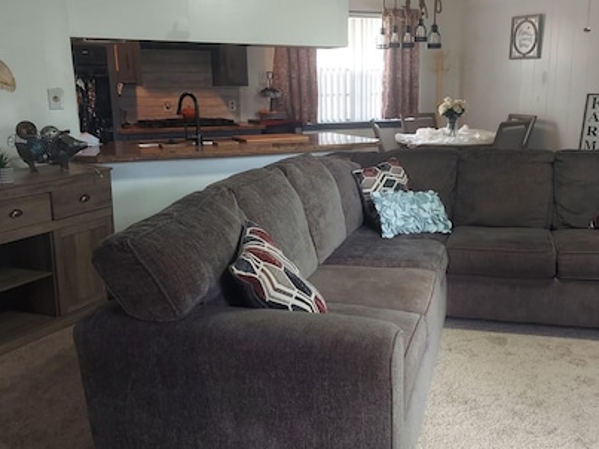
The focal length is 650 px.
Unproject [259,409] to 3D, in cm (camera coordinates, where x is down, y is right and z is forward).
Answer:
(51, -11, 178)

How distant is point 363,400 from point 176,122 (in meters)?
5.01

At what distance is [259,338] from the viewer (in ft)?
5.72

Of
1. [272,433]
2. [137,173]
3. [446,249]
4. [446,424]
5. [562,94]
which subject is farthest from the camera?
[562,94]

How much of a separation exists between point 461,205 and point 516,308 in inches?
30.1

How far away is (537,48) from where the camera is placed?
23.3ft

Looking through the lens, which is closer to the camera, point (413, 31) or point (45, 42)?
point (45, 42)

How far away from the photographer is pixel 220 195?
7.73 ft

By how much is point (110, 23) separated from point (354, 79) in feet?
14.2

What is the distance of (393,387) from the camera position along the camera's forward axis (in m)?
1.67

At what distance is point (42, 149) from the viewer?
362cm

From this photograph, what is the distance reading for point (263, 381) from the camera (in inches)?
69.0

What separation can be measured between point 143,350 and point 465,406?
1419 millimetres

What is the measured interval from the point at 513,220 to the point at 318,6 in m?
2.22

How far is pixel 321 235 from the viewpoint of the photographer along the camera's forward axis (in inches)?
119

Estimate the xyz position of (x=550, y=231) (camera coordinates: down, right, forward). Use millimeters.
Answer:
(38, 1453, 3652)

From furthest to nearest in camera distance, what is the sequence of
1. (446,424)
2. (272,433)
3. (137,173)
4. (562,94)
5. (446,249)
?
(562,94), (137,173), (446,249), (446,424), (272,433)

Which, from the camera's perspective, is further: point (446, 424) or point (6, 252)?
point (6, 252)

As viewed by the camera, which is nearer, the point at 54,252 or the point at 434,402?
the point at 434,402

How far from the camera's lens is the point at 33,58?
3883mm

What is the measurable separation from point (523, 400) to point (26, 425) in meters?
2.02

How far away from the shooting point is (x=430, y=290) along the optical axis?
2.67 metres

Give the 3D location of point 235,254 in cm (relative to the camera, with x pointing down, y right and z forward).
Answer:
(10, -21, 214)
